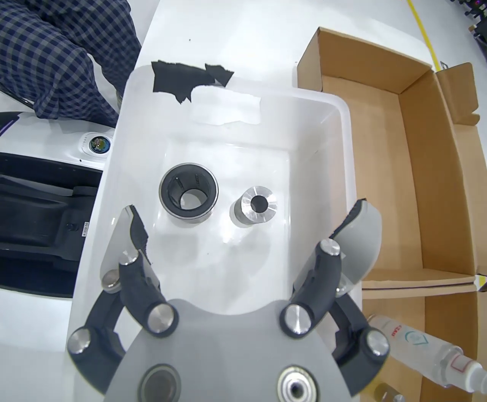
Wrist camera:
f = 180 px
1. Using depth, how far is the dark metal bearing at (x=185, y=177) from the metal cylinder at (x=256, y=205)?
Around 7.6 centimetres.
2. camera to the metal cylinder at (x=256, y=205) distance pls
Approximately 18.6 centimetres.
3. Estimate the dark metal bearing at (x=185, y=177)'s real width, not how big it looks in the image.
Somewhere near 5.1 centimetres.
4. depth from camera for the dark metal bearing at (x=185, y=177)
Close to 17.8 centimetres.
